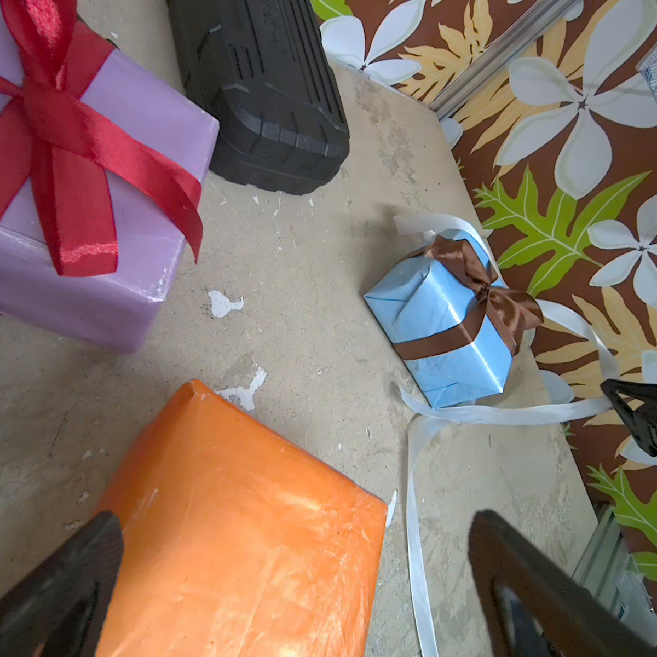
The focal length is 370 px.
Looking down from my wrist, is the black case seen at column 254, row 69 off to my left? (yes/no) yes
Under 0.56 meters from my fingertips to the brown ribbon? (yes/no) yes
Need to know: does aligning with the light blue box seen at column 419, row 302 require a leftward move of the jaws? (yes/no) no
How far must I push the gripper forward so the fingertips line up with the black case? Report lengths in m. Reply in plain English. 0.283 meters.
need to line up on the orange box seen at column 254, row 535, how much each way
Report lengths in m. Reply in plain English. The offset is 0.021 meters left and 0.063 meters down.
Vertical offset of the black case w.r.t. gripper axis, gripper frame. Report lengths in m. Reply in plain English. A correction of 0.125 meters up.
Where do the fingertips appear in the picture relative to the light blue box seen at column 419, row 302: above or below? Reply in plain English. The fingertips appear below the light blue box seen at column 419, row 302 in the picture.
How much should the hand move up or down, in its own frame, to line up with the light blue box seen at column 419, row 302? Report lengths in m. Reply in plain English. The up/down move of the end effector in its own frame that lines it up with the light blue box seen at column 419, row 302 is 0.046 meters down.
